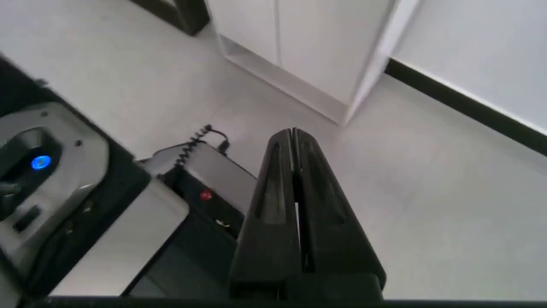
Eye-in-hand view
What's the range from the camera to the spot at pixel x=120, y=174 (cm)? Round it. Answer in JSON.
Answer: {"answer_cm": 27}
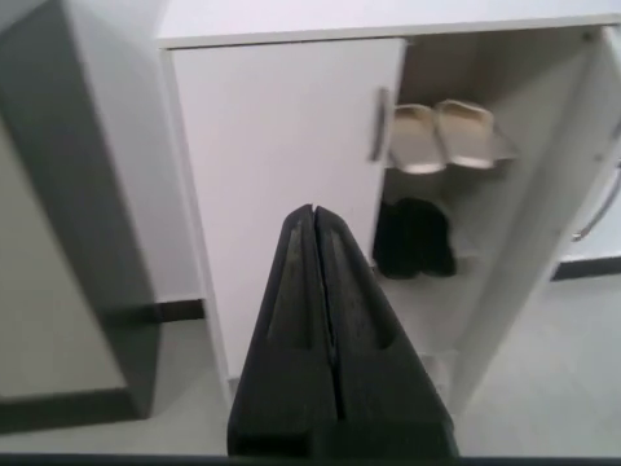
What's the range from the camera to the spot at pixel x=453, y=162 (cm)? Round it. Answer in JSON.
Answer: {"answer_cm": 59}
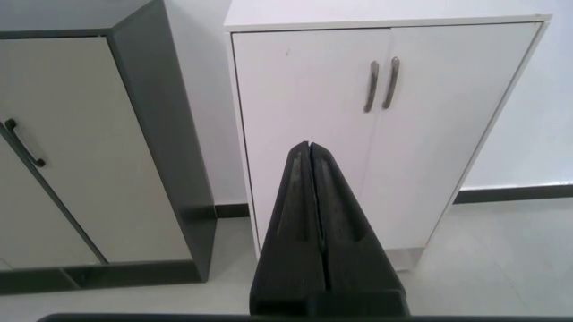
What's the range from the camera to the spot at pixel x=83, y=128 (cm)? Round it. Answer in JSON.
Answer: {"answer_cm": 51}
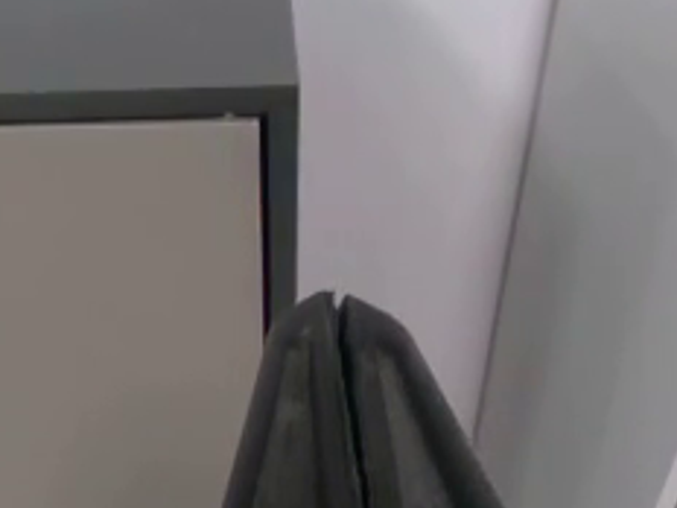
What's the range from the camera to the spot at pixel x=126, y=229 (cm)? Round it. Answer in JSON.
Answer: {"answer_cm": 32}
